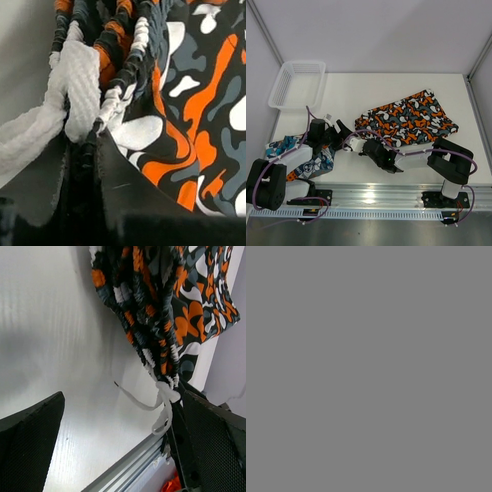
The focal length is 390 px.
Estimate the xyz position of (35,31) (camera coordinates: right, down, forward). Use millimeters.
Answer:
(-46, -49, 197)

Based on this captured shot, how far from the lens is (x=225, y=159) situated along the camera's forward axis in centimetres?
30.0

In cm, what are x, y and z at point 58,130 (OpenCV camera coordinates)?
(-2.3, 0.2, 13.2)

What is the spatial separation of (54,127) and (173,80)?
14.2cm

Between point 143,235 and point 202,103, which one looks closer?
point 143,235

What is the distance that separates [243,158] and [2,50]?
20.8cm

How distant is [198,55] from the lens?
0.853ft

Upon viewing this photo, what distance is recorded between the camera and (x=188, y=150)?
0.895 ft

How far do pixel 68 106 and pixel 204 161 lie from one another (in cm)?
17.4

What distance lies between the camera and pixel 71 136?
0.421 feet

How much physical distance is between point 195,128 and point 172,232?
240 millimetres

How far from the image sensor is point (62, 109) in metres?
0.134

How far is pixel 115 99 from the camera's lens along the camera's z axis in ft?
0.446

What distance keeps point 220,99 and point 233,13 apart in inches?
2.31

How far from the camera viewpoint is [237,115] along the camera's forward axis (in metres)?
0.293

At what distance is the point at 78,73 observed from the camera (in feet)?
0.435

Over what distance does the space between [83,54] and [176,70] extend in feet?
0.420

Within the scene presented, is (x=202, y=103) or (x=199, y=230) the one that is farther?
(x=202, y=103)

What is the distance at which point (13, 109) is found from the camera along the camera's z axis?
0.189 meters

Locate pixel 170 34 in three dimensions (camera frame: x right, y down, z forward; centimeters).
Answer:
(2.9, -5.7, 24.4)
